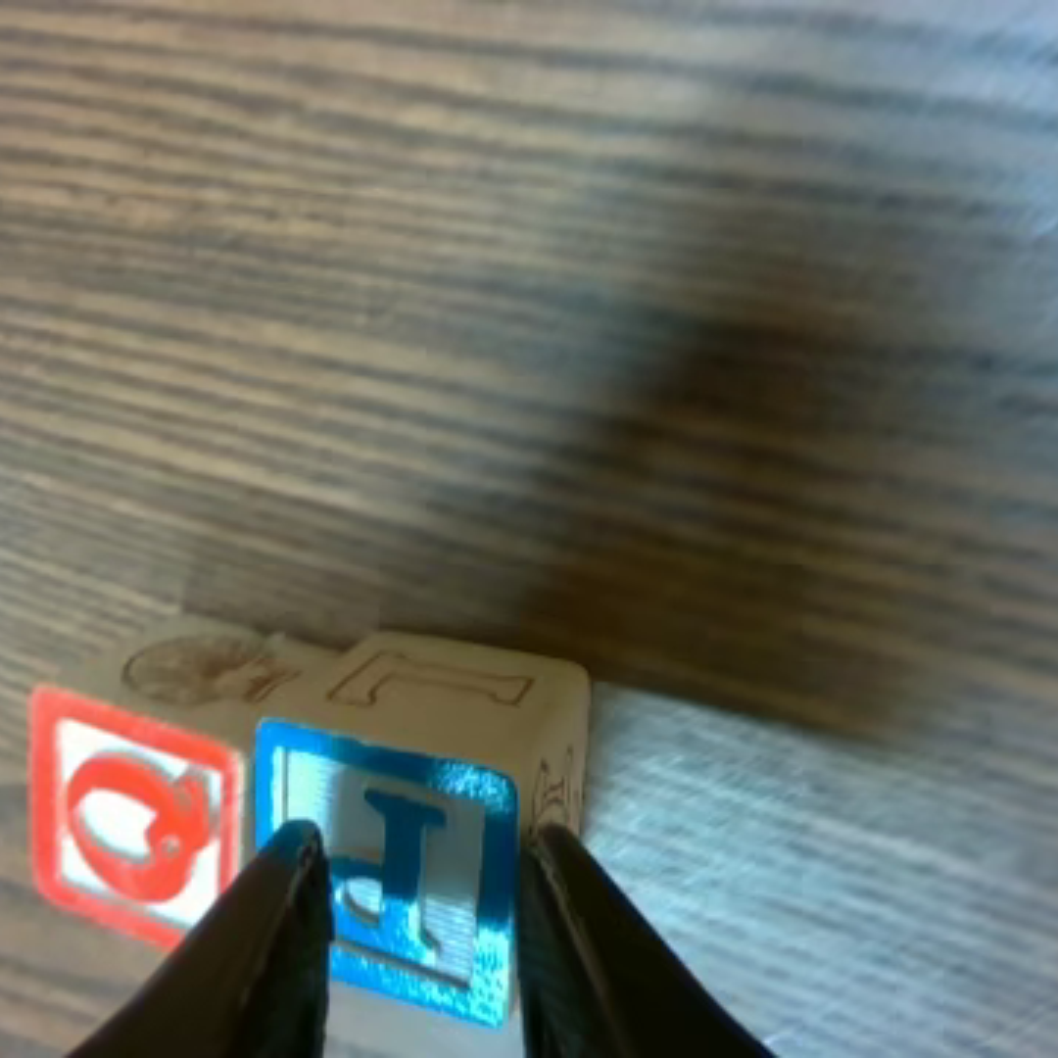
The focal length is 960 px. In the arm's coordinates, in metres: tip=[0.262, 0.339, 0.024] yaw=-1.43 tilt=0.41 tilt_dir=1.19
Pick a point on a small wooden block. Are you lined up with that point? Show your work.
Small wooden block: at (142, 721)
Spot straight below the gripper: (416, 874)
Offset right in the image ≈ -0.034 m
Offset up in the image ≈ 0.010 m
Image right, in the arm's axes = (cos(yaw), sin(yaw)) = (cos(-1.43), sin(-1.43)) = (0.140, -0.990)
Image up, in the arm's axes = (-sin(yaw), cos(yaw)) = (0.990, 0.140)
Move = offset right × image right + offset up × image up = -0.034 × (0.140, -0.990) + 0.010 × (0.990, 0.140) = (0.005, 0.035) m
Goal = tip + move = (0.262, 0.339) + (0.005, 0.035) = (0.267, 0.374) m
Distance to move = √(0.005² + 0.035²) = 0.035 m
Lined up (within 0.02 m)? 0.035 ≥ 0.02, so no
